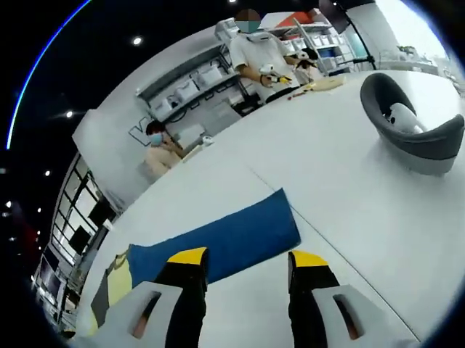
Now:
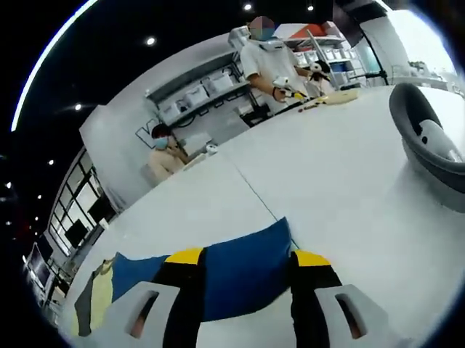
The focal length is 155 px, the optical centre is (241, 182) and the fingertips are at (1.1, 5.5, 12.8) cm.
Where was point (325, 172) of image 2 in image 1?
[312, 150]
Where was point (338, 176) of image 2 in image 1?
[322, 153]
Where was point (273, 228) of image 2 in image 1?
[273, 198]
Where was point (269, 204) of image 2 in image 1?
[267, 179]
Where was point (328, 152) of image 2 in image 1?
[314, 134]
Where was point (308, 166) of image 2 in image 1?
[297, 147]
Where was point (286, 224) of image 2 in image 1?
[284, 194]
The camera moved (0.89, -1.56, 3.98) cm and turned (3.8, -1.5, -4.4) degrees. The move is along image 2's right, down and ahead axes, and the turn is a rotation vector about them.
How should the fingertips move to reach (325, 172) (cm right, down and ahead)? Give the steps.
In image 1: (312, 150)
Lens distortion: too large to triangulate
Estimated depth ~ 20.6 cm
Right of the camera ~ 12.5 cm
Down from the camera ~ -1.5 cm
Offset = (right, down, depth) - fingertips = (12.5, -1.5, 20.6) - (1.1, 5.5, 12.8) = (11.4, -7.0, 7.8) cm
If I closed now, would that point be between the fingertips? no
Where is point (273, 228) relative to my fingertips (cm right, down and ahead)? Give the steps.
In image 1: (273, 198)
Lens distortion: too large to triangulate
Estimated depth ~ 16.6 cm
Right of the camera ~ 3.6 cm
Down from the camera ~ 5.2 cm
Offset = (right, down, depth) - fingertips = (3.6, 5.2, 16.6) - (1.1, 5.5, 12.8) = (2.5, -0.3, 3.8) cm
If I closed now, would that point be between the fingertips? no
